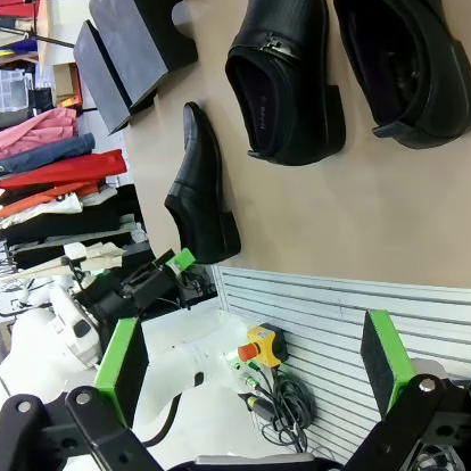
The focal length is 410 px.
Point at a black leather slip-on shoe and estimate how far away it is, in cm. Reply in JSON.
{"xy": [195, 200], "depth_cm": 65.2}
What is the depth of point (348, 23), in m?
0.286
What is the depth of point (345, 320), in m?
0.714
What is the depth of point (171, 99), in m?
0.794
